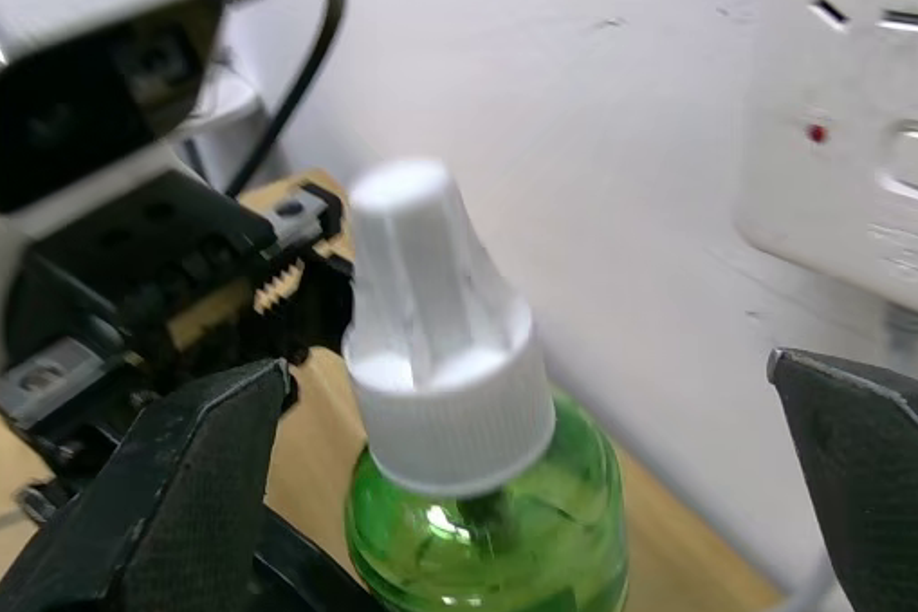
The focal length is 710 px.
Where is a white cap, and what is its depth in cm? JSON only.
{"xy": [440, 349], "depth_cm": 9.8}
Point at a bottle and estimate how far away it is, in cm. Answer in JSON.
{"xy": [525, 549], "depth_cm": 11.3}
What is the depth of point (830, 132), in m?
0.160
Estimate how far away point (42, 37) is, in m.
0.085
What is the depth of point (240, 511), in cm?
8.4
